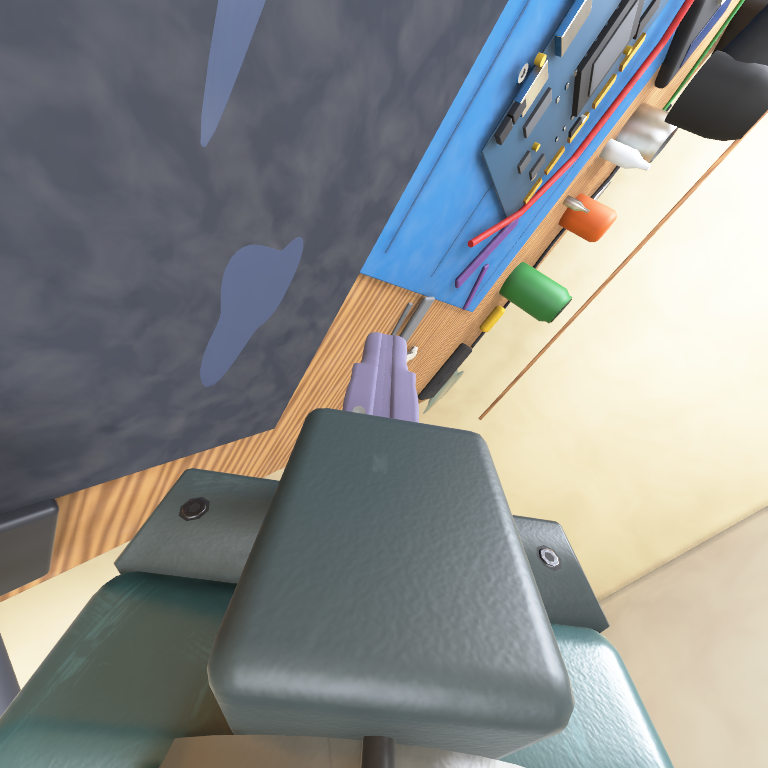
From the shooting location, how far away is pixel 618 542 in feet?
6.486

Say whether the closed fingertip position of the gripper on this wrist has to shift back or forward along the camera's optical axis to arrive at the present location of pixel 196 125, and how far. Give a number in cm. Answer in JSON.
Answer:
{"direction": "forward", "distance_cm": 5.0}

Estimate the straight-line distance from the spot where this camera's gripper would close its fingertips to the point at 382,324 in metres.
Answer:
0.516

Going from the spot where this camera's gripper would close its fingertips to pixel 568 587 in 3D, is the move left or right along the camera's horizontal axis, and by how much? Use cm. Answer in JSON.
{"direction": "right", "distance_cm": 3.3}

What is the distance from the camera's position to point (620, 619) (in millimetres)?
1832

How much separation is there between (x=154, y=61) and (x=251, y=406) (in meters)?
0.405

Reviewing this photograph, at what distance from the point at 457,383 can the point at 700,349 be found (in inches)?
54.38

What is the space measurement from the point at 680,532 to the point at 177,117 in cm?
273.5

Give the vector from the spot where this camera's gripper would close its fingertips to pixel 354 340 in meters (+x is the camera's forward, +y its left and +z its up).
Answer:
(0.458, 0.062, 0.070)

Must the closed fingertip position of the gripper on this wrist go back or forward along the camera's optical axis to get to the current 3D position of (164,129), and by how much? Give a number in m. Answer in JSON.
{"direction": "forward", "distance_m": 0.039}

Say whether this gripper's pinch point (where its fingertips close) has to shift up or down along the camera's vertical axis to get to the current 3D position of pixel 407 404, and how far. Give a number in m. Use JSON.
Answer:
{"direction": "down", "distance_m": 0.028}

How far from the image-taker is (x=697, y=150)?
62.41 inches

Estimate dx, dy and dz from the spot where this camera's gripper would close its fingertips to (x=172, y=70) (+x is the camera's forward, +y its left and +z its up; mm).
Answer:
(24, 135, 179)

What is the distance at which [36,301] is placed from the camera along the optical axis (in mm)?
219

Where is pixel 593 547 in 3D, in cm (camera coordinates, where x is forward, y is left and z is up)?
(205.0, -142.6, -111.3)

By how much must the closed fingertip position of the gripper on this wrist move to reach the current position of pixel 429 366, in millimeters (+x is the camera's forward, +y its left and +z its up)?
(1089, -189, 53)

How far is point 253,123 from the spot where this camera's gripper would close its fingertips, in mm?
228

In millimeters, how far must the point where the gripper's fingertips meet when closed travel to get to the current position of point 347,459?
129

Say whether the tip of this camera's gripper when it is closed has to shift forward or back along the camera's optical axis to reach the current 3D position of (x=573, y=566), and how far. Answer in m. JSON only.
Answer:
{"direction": "back", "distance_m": 0.110}

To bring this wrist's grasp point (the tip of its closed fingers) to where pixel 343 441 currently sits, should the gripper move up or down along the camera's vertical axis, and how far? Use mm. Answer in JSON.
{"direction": "down", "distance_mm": 29}
